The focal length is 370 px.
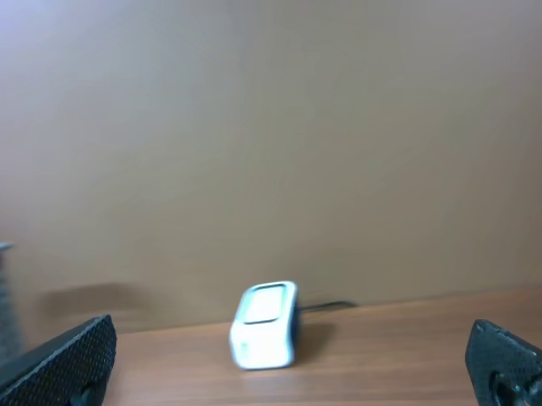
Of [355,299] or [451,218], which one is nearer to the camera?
[451,218]

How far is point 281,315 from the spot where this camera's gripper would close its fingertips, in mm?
479

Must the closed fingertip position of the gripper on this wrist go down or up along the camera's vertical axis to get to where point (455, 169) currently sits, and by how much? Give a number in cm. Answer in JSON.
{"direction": "up", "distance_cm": 8.6}

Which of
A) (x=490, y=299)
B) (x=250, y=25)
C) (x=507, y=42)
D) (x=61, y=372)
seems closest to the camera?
(x=61, y=372)

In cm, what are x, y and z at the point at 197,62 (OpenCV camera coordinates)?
(-13.0, -24.9, 65.5)

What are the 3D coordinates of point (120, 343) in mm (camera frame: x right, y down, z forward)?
(-321, 301, 799)

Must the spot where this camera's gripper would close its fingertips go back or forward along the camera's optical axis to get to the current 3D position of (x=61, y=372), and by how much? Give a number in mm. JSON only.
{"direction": "back", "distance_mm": 19}

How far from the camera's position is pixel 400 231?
59.6 centimetres

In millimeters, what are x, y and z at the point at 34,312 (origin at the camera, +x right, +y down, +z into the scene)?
(-580, 271, 928)

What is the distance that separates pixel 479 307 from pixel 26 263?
0.97 m

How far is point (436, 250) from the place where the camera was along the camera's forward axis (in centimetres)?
58.4

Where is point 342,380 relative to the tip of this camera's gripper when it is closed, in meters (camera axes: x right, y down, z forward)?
(0.088, 0.196, 0.375)

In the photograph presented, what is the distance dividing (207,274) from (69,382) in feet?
2.21

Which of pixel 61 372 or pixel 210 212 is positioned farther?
pixel 210 212

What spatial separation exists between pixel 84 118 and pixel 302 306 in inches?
22.53

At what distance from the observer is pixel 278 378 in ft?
1.69

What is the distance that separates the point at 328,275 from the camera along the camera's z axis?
65.7cm

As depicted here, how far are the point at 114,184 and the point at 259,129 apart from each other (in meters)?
0.34

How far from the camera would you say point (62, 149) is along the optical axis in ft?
2.60

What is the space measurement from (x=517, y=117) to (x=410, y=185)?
177 millimetres

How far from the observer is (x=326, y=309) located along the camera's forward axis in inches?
26.38

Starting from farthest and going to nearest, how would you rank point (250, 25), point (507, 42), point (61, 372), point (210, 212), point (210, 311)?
point (210, 311), point (210, 212), point (250, 25), point (507, 42), point (61, 372)

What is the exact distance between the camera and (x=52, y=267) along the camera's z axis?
0.88 m

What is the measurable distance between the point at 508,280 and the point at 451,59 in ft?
1.16

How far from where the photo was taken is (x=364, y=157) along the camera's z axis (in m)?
0.59

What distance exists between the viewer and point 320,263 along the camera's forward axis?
0.66 meters

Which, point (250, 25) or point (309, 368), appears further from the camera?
point (250, 25)
